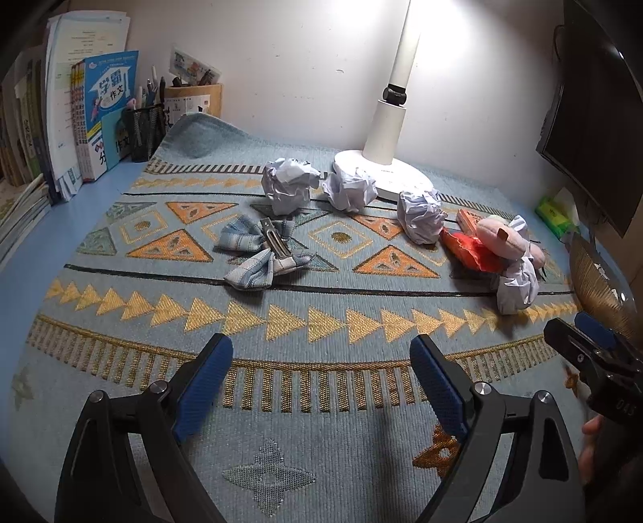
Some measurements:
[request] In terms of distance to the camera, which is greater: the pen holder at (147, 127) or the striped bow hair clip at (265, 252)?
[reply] The pen holder.
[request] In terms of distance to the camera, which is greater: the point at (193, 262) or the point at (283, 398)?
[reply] The point at (193, 262).
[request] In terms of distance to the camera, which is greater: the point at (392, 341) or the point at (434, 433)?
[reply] The point at (392, 341).
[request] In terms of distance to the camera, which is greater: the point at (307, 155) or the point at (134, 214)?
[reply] The point at (307, 155).
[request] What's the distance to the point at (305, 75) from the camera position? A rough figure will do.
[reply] Approximately 304 millimetres.
